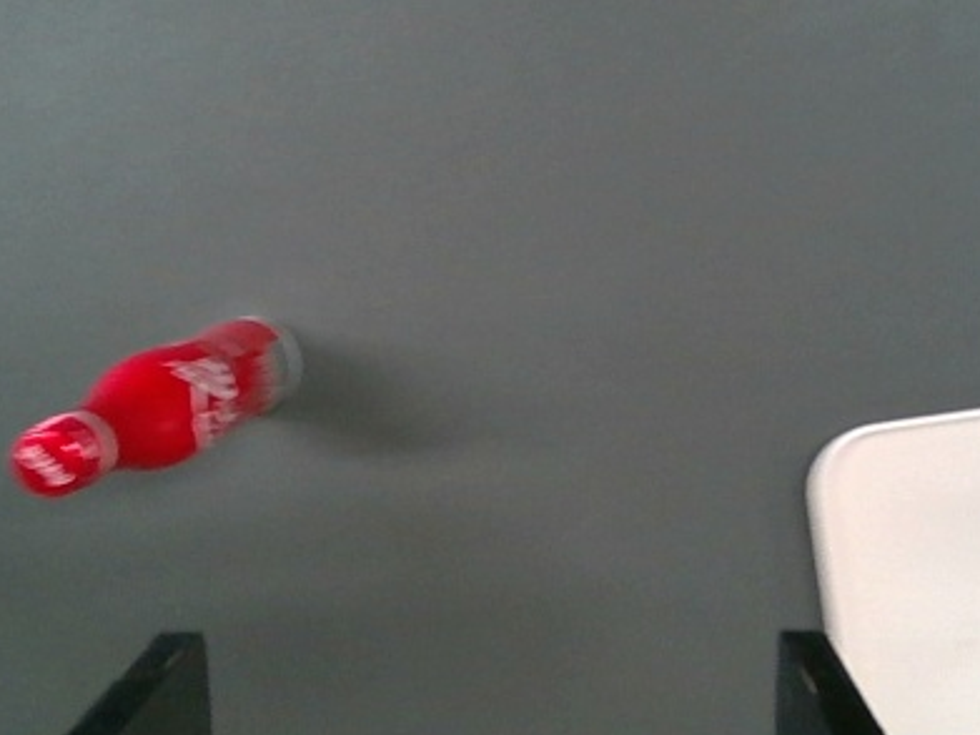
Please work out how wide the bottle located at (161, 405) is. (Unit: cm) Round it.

5 centimetres

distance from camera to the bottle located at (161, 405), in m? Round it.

0.40 metres

